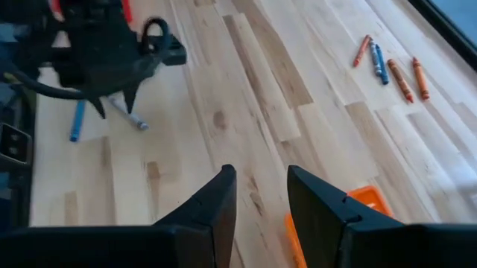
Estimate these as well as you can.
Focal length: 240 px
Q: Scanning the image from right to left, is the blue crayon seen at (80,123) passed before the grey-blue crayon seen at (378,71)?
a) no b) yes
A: a
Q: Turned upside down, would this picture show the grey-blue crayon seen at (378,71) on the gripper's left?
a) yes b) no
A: a
